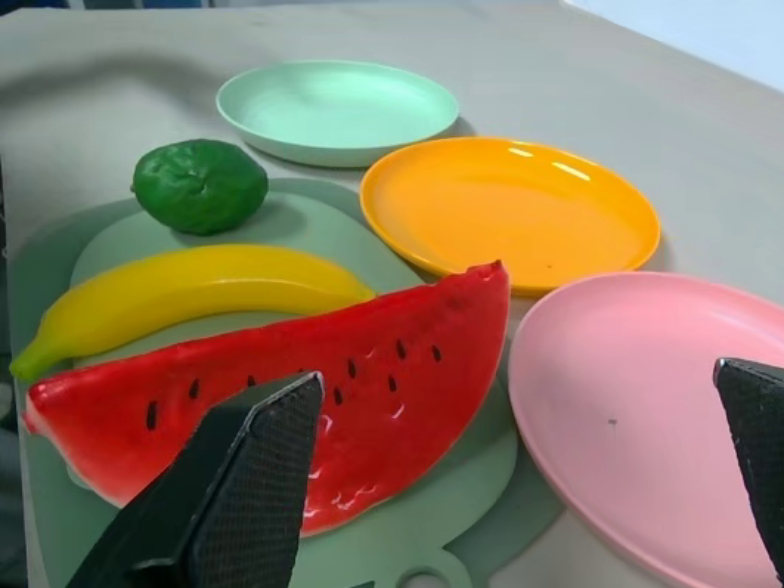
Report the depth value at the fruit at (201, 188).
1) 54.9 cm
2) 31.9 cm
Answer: 2) 31.9 cm
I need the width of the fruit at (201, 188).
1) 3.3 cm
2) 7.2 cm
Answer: 2) 7.2 cm
